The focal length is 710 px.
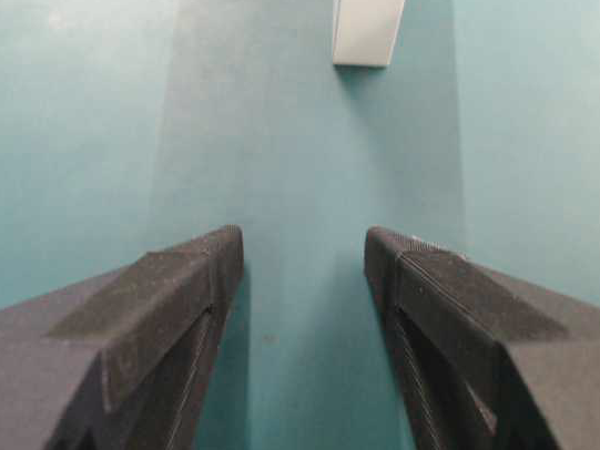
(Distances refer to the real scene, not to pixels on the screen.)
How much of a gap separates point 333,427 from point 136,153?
7.7 centimetres

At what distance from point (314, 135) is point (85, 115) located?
5.5 cm

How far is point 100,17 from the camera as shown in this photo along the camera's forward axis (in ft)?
0.585

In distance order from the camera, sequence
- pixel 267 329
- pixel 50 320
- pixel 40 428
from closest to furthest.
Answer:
pixel 40 428, pixel 50 320, pixel 267 329

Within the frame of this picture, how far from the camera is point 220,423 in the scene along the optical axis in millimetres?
143

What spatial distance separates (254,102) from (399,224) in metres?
0.046

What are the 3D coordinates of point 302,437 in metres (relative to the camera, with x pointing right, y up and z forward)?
(0.000, -0.043, 0.143)

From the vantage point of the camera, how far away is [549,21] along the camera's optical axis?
184mm

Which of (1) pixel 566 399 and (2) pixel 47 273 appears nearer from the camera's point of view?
(1) pixel 566 399

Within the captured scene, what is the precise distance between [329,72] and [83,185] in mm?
66

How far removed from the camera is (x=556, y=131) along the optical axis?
17.2cm

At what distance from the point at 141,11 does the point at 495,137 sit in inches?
3.71

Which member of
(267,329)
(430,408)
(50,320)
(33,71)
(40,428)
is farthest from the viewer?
(33,71)

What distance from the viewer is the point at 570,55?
180 millimetres

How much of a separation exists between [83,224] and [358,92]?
0.239 feet

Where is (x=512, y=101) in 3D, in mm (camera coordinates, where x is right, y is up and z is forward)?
(53, 31, 175)

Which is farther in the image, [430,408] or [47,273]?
[47,273]

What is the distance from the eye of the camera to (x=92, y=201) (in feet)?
0.526

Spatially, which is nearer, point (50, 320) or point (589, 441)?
point (589, 441)

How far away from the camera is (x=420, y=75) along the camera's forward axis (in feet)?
0.578

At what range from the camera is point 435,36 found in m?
0.181

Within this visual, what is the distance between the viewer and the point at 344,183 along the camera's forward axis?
16.5cm

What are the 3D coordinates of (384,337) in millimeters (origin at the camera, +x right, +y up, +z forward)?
(18, -24, 152)
